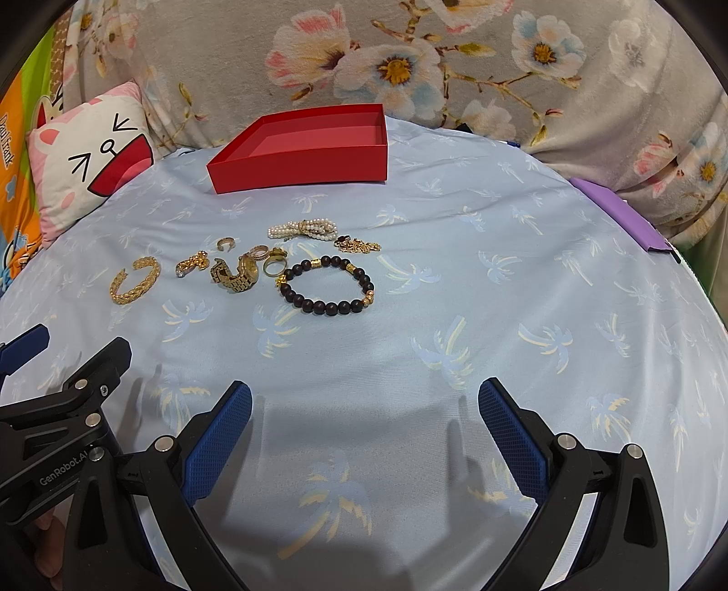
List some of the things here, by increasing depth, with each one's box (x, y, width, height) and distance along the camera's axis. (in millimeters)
- dark beaded bracelet: [278, 256, 96, 60]; 180 mm
- gold chain: [109, 256, 52, 49]; 186 mm
- gold earring: [210, 253, 48, 40]; 194 mm
- gold earring: [176, 250, 33, 28]; 221 mm
- gold ring: [248, 245, 21, 16]; 232 mm
- gold chain: [334, 235, 47, 19]; 236 mm
- pearl bracelet: [268, 218, 70, 23]; 246 mm
- red box: [207, 104, 181, 90]; 414 mm

